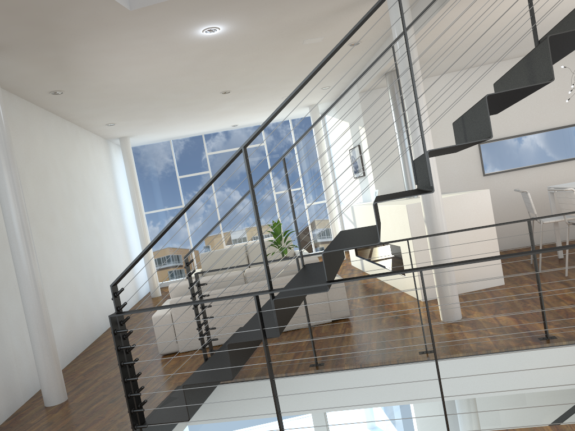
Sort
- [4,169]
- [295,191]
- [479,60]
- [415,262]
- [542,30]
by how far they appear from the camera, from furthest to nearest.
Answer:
[295,191] → [479,60] → [542,30] → [415,262] → [4,169]

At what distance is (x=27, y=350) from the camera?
3.69 metres

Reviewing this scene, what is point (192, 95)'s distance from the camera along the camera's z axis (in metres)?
5.52

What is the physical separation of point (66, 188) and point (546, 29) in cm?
498

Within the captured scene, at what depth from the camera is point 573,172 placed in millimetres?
5771

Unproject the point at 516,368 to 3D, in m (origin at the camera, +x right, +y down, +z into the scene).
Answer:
(1.32, 0.81, 2.87)

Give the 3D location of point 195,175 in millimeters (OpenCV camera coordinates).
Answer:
(-1555, -891, 8429)

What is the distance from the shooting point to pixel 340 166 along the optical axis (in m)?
8.01

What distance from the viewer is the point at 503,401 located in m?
3.74

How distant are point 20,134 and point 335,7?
2852 mm

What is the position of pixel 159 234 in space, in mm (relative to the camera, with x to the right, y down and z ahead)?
(-568, 28, 2215)

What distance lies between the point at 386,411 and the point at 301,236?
4924mm

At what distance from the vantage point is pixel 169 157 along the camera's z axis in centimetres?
838

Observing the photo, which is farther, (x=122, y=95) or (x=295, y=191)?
(x=295, y=191)

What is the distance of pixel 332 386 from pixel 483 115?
1.86 meters

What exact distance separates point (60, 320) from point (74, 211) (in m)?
1.38

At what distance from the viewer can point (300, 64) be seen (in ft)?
16.7

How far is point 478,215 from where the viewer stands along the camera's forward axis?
169 inches

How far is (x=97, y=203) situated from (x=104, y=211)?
0.73ft

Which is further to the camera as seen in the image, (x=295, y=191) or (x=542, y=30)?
(x=295, y=191)

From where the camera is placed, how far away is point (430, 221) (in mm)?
3538

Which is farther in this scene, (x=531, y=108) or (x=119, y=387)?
(x=531, y=108)

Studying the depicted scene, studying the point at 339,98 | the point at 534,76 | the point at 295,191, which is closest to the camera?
the point at 534,76
